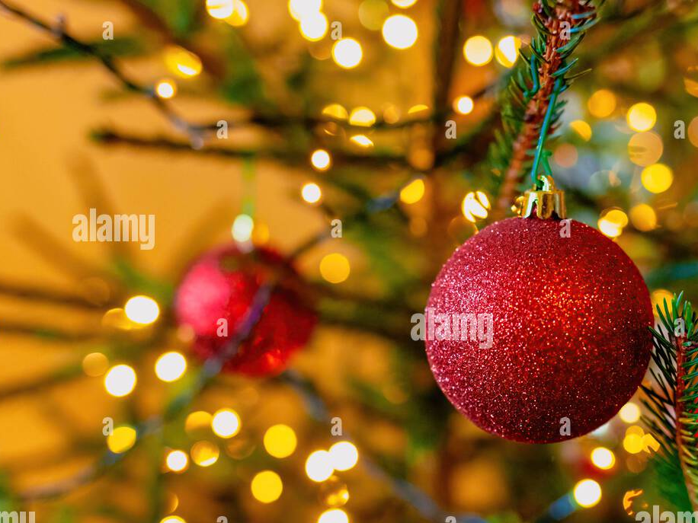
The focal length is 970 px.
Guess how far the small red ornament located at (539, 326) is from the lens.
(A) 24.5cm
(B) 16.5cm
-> A
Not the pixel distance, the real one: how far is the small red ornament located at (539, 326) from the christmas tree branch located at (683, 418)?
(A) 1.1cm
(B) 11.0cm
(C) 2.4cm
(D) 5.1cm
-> D
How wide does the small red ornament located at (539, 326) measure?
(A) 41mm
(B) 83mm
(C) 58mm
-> C
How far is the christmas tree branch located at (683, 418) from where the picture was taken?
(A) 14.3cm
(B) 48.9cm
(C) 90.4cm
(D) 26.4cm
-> D
